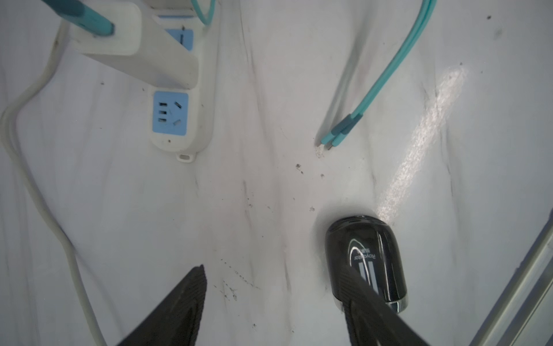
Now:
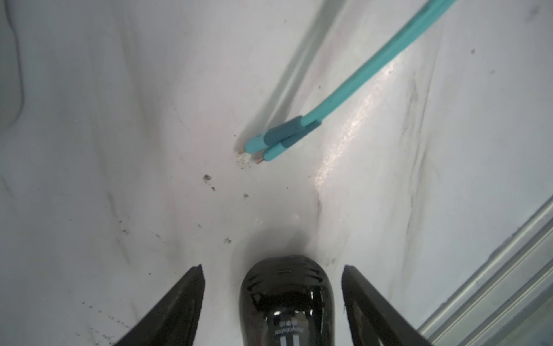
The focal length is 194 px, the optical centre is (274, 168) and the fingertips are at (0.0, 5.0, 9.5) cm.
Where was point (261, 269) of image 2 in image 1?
[337, 222]
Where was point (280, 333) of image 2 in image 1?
[358, 259]
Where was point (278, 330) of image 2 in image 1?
[356, 256]
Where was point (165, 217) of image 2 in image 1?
[273, 194]
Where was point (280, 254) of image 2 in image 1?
[349, 215]
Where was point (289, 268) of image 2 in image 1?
[358, 218]
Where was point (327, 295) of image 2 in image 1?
[389, 235]
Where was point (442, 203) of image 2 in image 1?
[476, 168]
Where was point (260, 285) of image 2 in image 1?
[339, 228]
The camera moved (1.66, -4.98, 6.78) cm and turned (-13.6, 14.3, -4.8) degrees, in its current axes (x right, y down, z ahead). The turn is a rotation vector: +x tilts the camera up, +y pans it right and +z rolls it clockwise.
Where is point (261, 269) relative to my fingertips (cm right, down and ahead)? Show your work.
Same point in image 1: (337, 222)
Lens distortion: small
With the camera's turn undone = (337, 222) rotated by (13.6, -14.3, 4.8) degrees = (283, 176)
Parallax in y = 176 − 269 = -93 px
Pixels from centre = 176 − 168 = 8 px
Depth = (focal length × move down − pixels from centre × move ahead) / parallax = (194 × (-4.98) − 8 × 6.78) / (-93) = (-966.12 − 54.24) / (-93) = -1020.36 / (-93) = 11.0 cm
Right of the camera ≈ -0.7 cm
Down from the camera ≈ 5.4 cm
From the fingertips = (right, down, depth) − fingertips = (-0.7, 5.4, 11.0) − (0.0, 5.0, 9.5) = (-0.7, 0.4, 1.5) cm
Between the fingers? maybe
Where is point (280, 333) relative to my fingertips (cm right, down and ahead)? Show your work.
Same point in image 1: (358, 259)
Lens distortion: small
With the camera's turn undone = (358, 259) rotated by (13.6, -14.3, 4.8) degrees = (296, 207)
Parallax in y = 207 − 333 = -126 px
Pixels from centre = 207 − 168 = 39 px
Depth = (focal length × move down − pixels from centre × move ahead) / parallax = (194 × (-4.98) − 39 × 6.78) / (-126) = (-966.12 − 264.42) / (-126) = -1230.54 / (-126) = 9.8 cm
Right of the camera ≈ 0.4 cm
Down from the camera ≈ 7.8 cm
From the fingertips = (right, down, depth) − fingertips = (0.4, 7.8, 9.8) − (0.0, 5.0, 9.5) = (0.4, 2.8, 0.3) cm
Between the fingers? no
